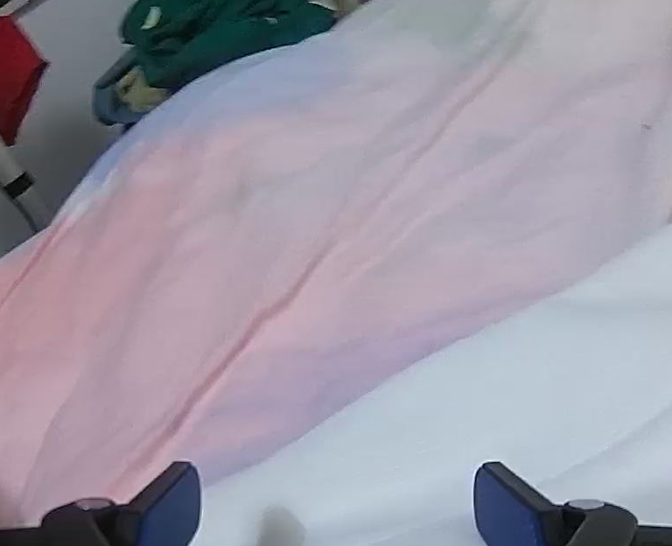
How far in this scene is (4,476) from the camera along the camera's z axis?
31.1 cm

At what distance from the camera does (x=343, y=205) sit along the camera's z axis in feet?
1.20

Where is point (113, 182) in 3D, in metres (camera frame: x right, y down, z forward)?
(-0.176, -0.074, 0.497)

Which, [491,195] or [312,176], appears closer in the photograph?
[491,195]

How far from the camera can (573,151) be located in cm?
33.4

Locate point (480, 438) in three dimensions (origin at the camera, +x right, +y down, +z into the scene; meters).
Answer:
(0.050, 0.056, 0.215)

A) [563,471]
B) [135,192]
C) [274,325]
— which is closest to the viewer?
[563,471]

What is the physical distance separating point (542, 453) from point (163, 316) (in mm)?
226

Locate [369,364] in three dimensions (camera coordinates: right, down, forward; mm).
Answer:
(14, 38, 272)

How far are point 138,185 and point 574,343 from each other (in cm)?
34.6

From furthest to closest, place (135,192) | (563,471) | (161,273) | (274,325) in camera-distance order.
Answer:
(135,192) → (161,273) → (274,325) → (563,471)

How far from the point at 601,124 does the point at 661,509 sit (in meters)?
0.24

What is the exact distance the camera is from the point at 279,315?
32.0 centimetres

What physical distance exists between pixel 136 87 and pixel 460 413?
4.303 feet

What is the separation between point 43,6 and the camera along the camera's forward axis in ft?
4.78

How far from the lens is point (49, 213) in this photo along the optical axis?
3.674ft

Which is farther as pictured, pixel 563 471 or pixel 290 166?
pixel 290 166

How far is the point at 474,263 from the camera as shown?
0.30 m

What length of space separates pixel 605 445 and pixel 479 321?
3.31 inches

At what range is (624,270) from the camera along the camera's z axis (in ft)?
0.82

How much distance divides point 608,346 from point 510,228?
95 millimetres

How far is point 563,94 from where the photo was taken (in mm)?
378

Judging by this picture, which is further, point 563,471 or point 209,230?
point 209,230
